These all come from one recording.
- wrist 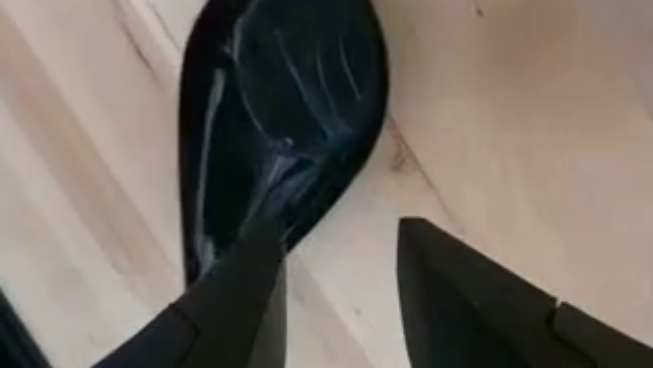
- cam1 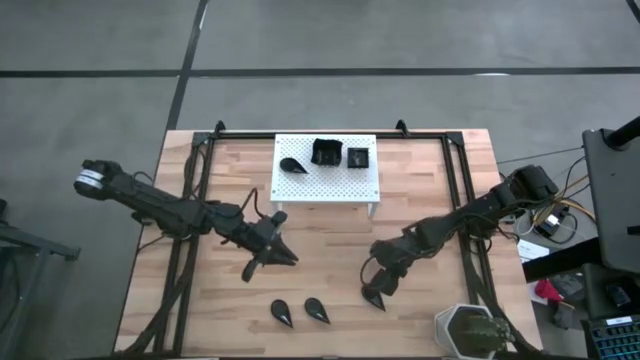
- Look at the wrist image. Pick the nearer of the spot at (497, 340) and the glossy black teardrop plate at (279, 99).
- the spot at (497, 340)
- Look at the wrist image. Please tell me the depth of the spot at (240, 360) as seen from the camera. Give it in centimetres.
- 6.5 cm
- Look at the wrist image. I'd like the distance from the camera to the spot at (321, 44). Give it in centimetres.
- 13.8 cm
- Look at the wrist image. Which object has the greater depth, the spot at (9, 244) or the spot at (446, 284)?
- the spot at (9, 244)
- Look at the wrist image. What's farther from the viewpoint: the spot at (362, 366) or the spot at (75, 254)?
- the spot at (75, 254)
